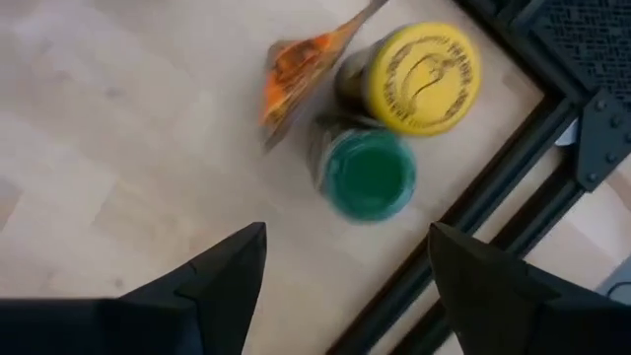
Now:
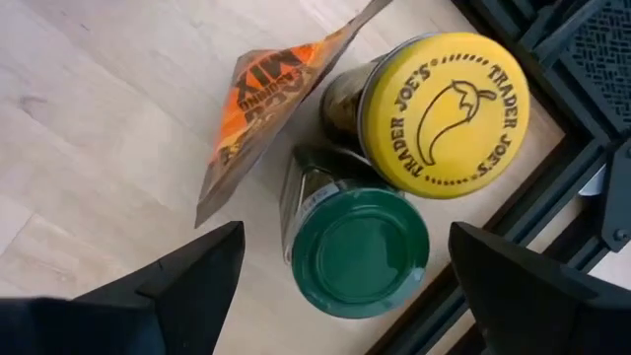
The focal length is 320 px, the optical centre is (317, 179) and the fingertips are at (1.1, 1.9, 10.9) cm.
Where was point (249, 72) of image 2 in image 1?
[282, 58]
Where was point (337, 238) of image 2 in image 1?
[353, 163]
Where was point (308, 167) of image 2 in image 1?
[328, 125]
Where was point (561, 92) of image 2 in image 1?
[534, 57]
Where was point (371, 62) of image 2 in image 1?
[370, 46]
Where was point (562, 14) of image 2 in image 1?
out of view
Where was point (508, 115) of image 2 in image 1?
[465, 76]
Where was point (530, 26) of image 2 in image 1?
[505, 4]
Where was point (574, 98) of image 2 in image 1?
[545, 62]
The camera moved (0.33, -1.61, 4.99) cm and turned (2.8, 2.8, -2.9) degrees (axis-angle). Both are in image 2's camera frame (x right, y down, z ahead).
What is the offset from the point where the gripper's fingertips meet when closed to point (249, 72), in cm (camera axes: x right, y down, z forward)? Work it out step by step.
Same point in image 1: (282, 58)
Lens distortion: small
Without the rotation = (282, 58) rotated by (-2.8, -2.8, 2.9) degrees = (273, 73)
Shift in x = 273 - 249 = 24 px
Pixels from centre = 273 - 317 = -44 px
Depth = (focal length × move right - pixels from centre × move ahead) / shift = (320 × 0.33 - (-44) × 4.99) / 24 = (105.6 - (-219.56)) / 24 = 325.16 / 24 = 13.5 cm
Right of the camera = (x - centre x) × depth / focal length = (249 - 317) × 13.5 / 320 = -2.9 cm
Down from the camera = (y - centre y) × depth / focal length = (72 - 179) × 13.5 / 320 = -4.5 cm
From the fingertips = (right, down, depth) - fingertips = (-2.9, -4.5, 13.5) - (1.1, 1.9, 10.9) = (-4.0, -6.4, 2.6) cm
Between the fingers? no
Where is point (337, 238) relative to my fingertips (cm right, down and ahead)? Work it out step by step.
Same point in image 1: (353, 163)
Lens distortion: small
Without the rotation = (353, 163) rotated by (-2.8, -2.8, 2.9) degrees = (338, 180)
Shift in y = 180 - 238 = -58 px
Pixels from centre = 180 - 179 = 1 px
Depth = (focal length × move down - pixels from centre × move ahead) / shift = (320 × (-1.61) - 1 × 4.99) / (-58) = (-515.2 - 4.99) / (-58) = -520.19 / (-58) = 9.0 cm
Right of the camera = (x - centre x) × depth / focal length = (337 - 317) × 9.0 / 320 = 0.6 cm
Down from the camera = (y - centre y) × depth / focal length = (238 - 179) × 9.0 / 320 = 1.7 cm
From the fingertips = (right, down, depth) - fingertips = (0.6, 1.7, 9.0) - (1.1, 1.9, 10.9) = (-0.5, -0.2, -1.9) cm
Between the fingers? yes
